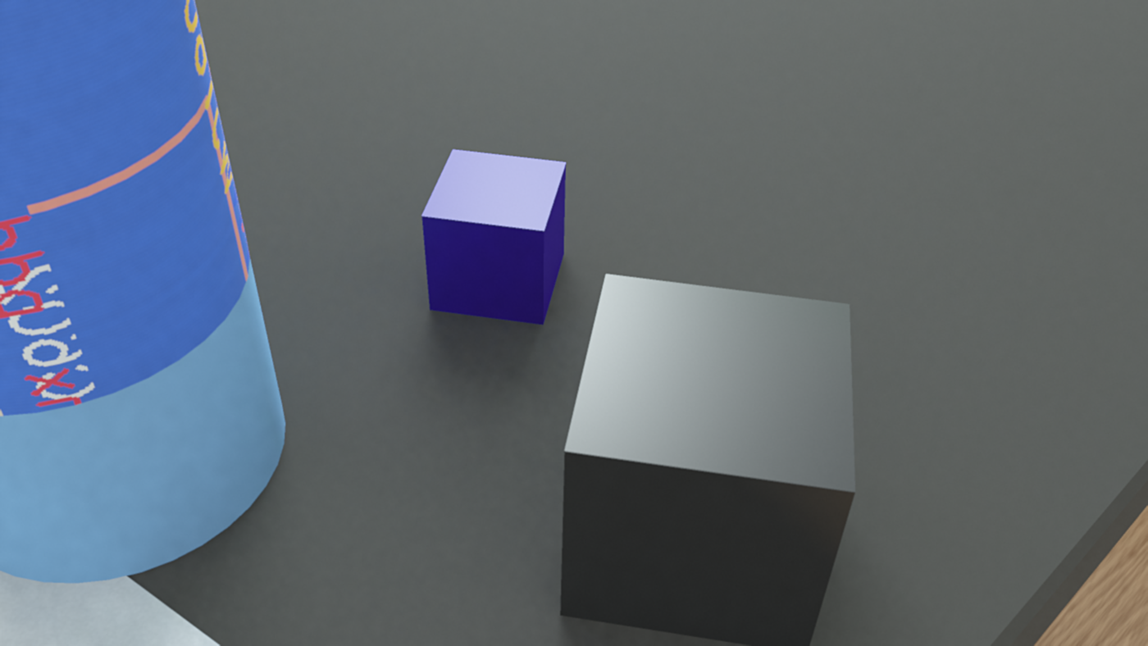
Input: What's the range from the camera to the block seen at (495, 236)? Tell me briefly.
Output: Looks like 0.220 m.
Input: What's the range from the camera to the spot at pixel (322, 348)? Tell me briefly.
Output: Looks like 0.227 m.
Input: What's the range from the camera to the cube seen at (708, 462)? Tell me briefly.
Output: Looks like 0.153 m.
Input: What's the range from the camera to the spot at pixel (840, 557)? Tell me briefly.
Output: Looks like 0.190 m.
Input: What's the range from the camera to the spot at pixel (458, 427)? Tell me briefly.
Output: Looks like 0.211 m.
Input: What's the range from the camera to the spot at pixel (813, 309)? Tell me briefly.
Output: Looks like 0.178 m.
